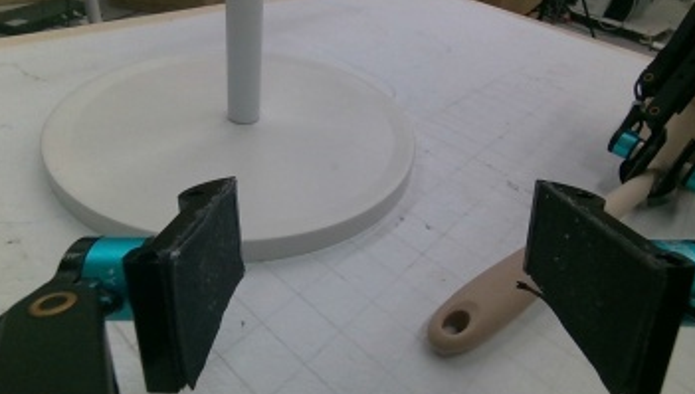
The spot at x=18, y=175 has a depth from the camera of 21.2 cm.
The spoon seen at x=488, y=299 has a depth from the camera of 17.2 cm.
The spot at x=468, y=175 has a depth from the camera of 26.5 cm.
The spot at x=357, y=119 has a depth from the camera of 27.9 cm.
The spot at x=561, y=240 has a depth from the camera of 9.2 cm.
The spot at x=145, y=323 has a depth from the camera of 6.9 cm.
